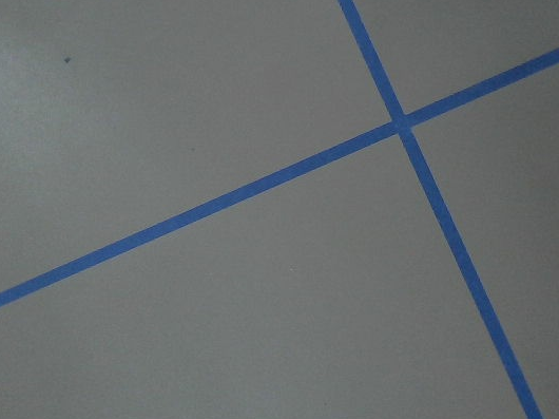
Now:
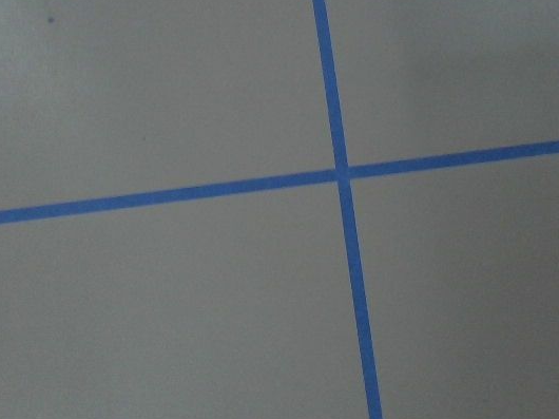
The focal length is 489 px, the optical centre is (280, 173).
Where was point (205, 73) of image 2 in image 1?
[232, 65]
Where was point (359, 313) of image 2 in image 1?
[459, 260]
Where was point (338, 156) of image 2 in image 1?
[391, 108]
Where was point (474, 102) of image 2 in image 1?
[518, 8]
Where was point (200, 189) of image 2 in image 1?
[263, 182]
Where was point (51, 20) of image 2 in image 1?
[67, 61]
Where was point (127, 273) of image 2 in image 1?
[217, 285]
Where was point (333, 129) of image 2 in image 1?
[378, 81]
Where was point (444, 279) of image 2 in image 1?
[539, 200]
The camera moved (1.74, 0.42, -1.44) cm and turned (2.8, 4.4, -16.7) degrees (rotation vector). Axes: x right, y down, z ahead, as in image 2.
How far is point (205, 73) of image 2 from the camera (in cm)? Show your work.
Match in image 1: (232, 65)
Lens distortion: small
Without the rotation = (232, 65) rotated by (-2.8, -4.4, 16.7) degrees = (225, 74)
Shift in x = 225 − 205 = 20 px
Pixels from centre = 225 − 280 = -55 px
Depth = (focal length × move right − pixels from centre × move ahead) ÷ shift = (489 × 1.74 − (-55) × (-1.44)) ÷ 20 = (850.86 − 79.2) ÷ 20 = 771.66 ÷ 20 = 38.6 cm
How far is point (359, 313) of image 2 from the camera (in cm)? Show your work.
Match in image 1: (459, 260)
Lens distortion: small
Without the rotation = (459, 260) rotated by (-2.8, -4.4, 16.7) degrees = (385, 324)
Shift in x = 385 − 359 = 26 px
Pixels from centre = 385 − 280 = 105 px
Depth = (focal length × move right − pixels from centre × move ahead) ÷ shift = (489 × 1.74 − 105 × (-1.44)) ÷ 26 = (850.86 − (-151.2)) ÷ 26 = 1002.06 ÷ 26 = 38.5 cm
